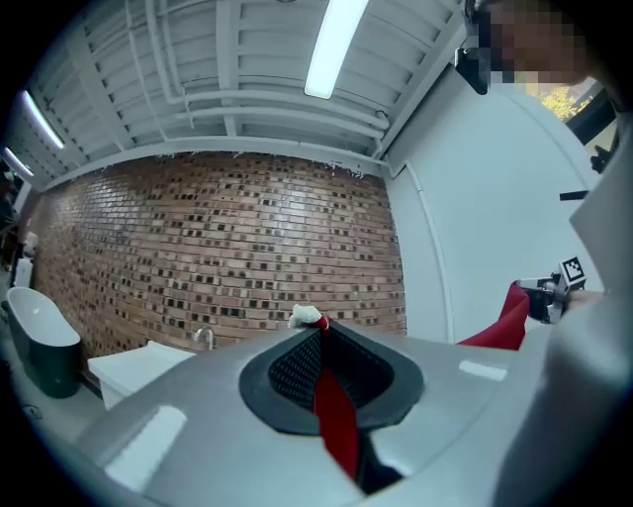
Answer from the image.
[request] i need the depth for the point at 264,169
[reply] 114.4 centimetres
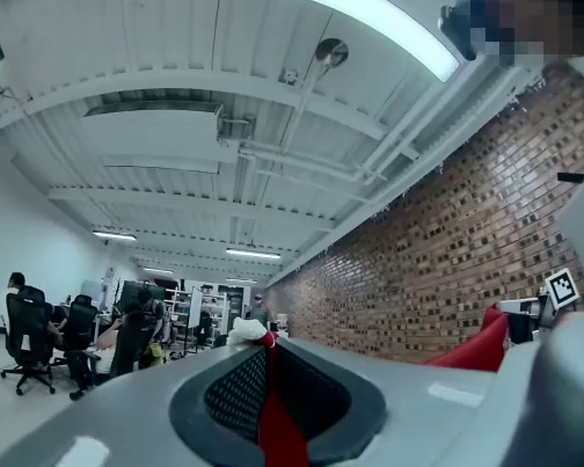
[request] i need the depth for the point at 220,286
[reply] 420.3 centimetres
